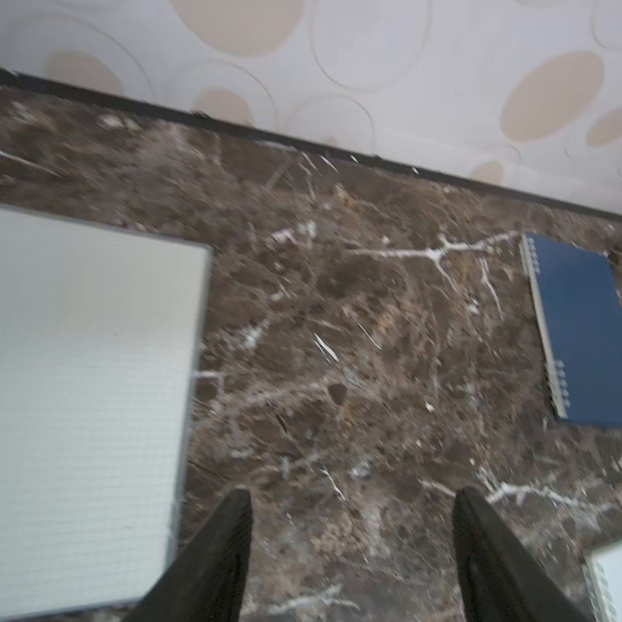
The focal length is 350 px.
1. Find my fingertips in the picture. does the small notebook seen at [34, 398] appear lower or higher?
Higher
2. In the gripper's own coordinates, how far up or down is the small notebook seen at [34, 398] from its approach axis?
Down by 48 mm
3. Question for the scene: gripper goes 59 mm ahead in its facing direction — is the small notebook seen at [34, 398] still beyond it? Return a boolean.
True
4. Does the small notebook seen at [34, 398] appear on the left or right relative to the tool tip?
left
